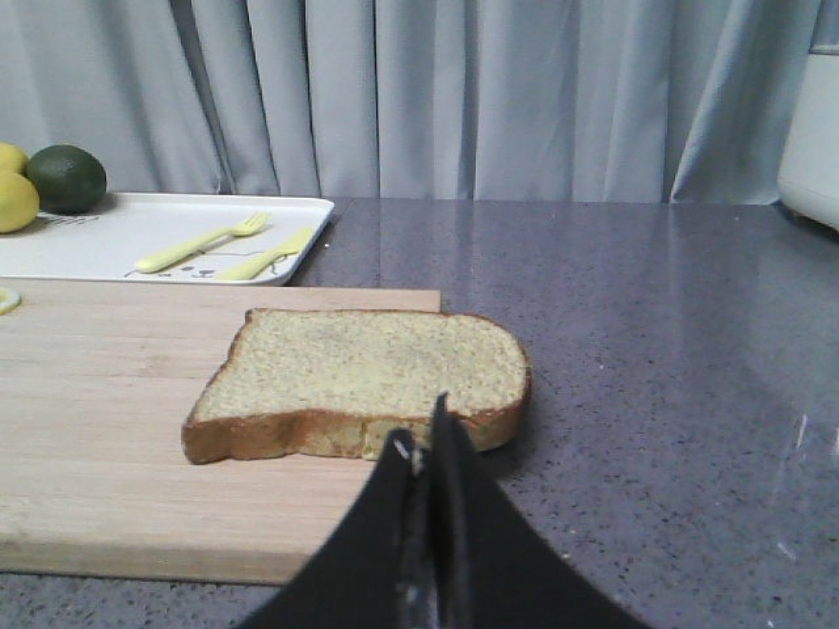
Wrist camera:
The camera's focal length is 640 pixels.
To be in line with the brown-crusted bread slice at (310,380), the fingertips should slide 2.0 in left.
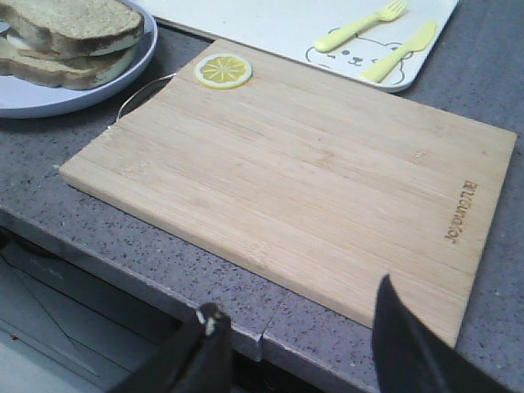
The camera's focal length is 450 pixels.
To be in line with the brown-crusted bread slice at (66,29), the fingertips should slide 8.6 in left.
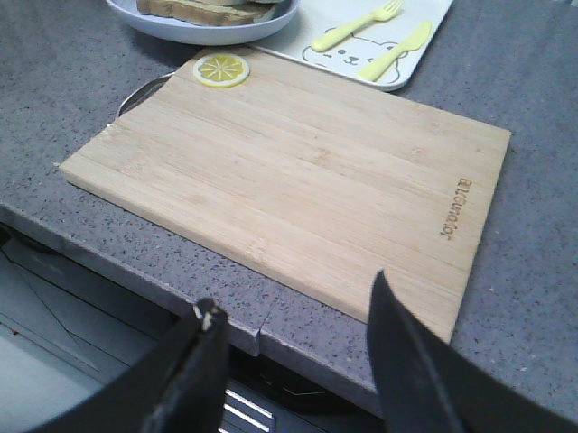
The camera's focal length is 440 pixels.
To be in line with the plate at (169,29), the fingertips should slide 4.9 in left.
